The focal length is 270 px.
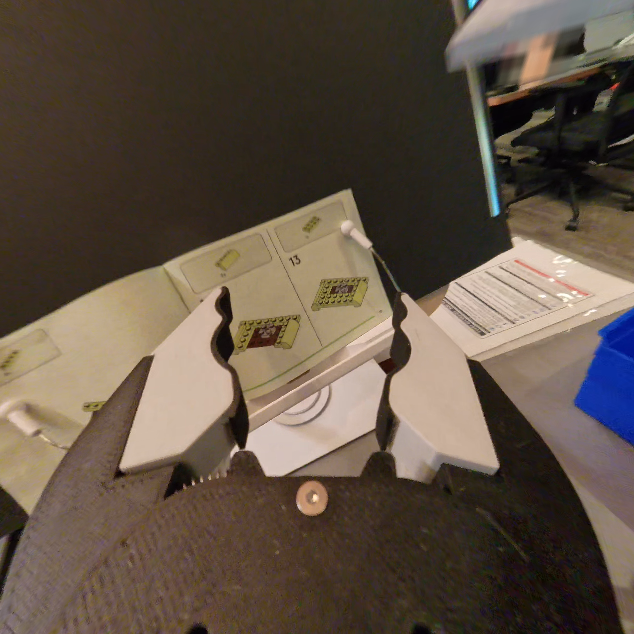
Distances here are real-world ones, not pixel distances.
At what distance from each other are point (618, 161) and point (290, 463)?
10.230 ft

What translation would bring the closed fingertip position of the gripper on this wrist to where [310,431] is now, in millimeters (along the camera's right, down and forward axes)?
(-7, 146, 153)

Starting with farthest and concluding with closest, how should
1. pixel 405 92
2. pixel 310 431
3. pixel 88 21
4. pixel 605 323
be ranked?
pixel 605 323, pixel 310 431, pixel 405 92, pixel 88 21

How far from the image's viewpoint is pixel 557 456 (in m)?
0.24

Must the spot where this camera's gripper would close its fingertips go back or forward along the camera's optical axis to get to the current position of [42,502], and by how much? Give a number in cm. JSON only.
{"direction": "back", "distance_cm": 10.0}

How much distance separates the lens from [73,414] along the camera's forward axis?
0.497ft

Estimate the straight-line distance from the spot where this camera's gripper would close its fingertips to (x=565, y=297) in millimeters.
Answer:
415

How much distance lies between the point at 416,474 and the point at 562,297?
450 mm

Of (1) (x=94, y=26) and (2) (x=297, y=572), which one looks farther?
(1) (x=94, y=26)

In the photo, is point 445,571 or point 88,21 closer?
point 445,571

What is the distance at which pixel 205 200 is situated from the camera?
16.1 cm

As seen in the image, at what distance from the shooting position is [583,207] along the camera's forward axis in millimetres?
1709

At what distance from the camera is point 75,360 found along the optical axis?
148mm

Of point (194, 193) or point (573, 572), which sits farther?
point (194, 193)

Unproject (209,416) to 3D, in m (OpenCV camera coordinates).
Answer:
(-0.028, 0.026, 0.069)

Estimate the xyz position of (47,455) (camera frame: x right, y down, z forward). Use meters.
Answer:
(-0.153, 0.079, 0.151)

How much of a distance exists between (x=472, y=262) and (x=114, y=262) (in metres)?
0.27

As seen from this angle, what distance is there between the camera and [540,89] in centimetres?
142.3

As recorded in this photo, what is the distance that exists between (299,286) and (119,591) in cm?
16.1

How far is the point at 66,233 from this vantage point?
0.14 m

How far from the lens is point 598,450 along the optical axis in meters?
0.24

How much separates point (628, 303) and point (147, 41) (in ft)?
1.80

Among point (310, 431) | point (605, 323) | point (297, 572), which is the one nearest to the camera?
point (297, 572)

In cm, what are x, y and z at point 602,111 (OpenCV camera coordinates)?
(161.1, -115.9, 150.3)

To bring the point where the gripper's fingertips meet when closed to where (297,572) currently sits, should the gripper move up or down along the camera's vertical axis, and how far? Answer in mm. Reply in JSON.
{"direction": "down", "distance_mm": 54}

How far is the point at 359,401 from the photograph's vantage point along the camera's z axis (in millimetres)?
320

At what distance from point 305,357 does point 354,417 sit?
151 millimetres
